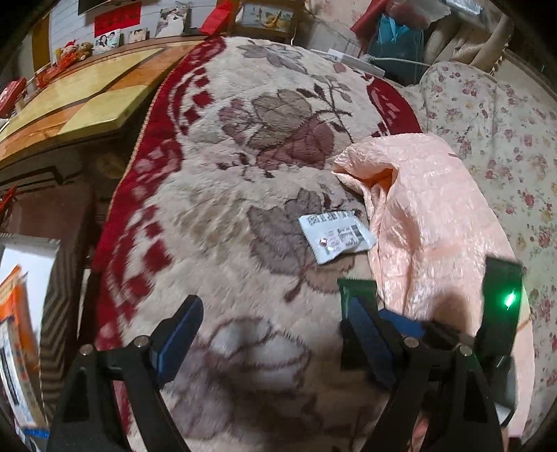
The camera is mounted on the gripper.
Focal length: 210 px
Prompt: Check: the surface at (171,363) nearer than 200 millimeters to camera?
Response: Yes

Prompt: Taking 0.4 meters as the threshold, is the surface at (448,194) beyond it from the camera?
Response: No

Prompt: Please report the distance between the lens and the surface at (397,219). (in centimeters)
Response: 21 centimeters

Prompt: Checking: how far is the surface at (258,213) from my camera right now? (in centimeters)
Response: 23 centimeters

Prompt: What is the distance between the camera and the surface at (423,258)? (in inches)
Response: 7 inches

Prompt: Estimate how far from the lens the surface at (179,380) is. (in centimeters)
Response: 13 centimeters

